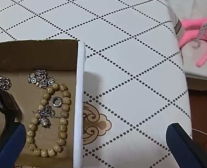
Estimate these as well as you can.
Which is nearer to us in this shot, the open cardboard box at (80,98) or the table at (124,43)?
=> the open cardboard box
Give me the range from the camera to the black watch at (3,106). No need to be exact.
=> The depth is 16 cm.
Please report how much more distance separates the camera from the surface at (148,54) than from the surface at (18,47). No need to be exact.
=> Around 8 cm deeper.
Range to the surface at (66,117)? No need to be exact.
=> That's 20 cm.
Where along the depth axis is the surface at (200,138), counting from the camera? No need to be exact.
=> Approximately 63 cm.
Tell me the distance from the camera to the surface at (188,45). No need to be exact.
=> Its depth is about 55 cm.
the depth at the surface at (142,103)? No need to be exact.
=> I'd say 22 cm.
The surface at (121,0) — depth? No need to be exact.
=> Roughly 27 cm.
